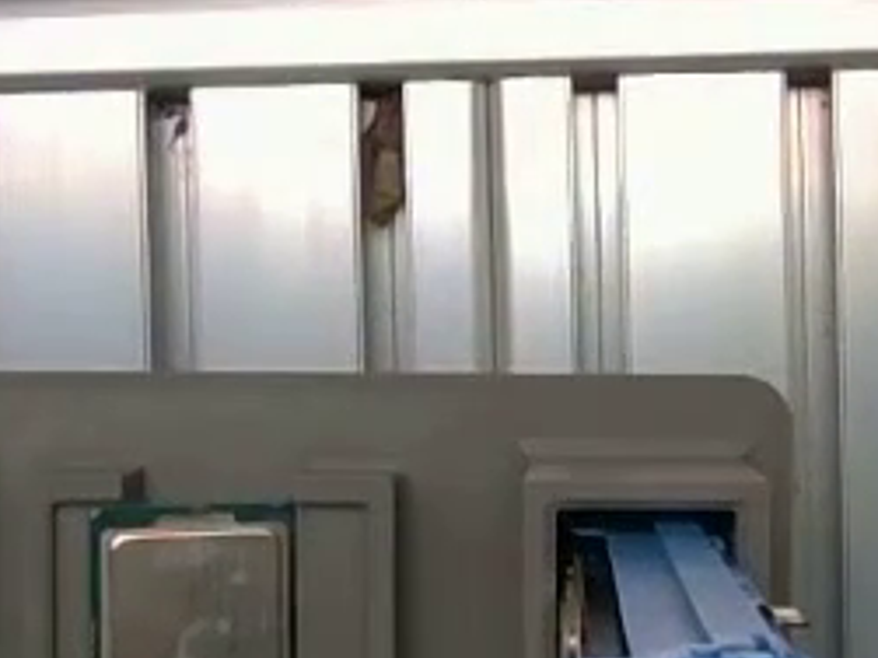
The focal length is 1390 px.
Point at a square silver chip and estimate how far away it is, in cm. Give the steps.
Position in the image: (190, 579)
Edge pixels: (99, 612), (285, 612)
Size in pixels = 285 - 99 = 186 px
True size: about 3.2 cm
Distance = focal length * true size / size in pixels = 1390 * 3.2 / 186 = 23.9 cm
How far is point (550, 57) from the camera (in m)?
0.259
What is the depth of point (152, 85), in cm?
25.9
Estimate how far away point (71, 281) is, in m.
0.260
